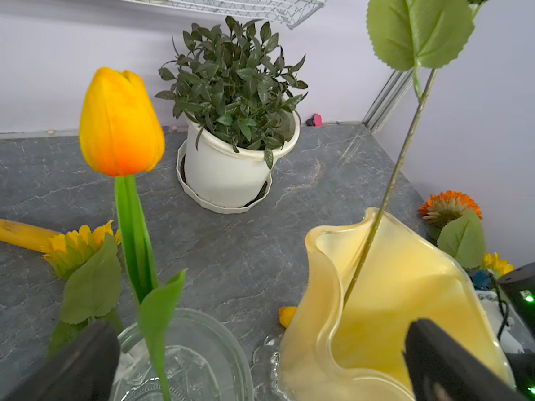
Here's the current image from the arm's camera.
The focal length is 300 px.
Operator: Checking alignment with the yellow vase at x=343, y=372: does the arm go left or right?
Robot: That's right.
Operator: fingertips—the orange tulip at x=122, y=140 distance?
Robot: That's about 3.5 in.
Operator: How far ahead, along the approach direction, is the yellow vase at x=343, y=372 from the gripper fingers?
Robot: Close to 1.6 in.
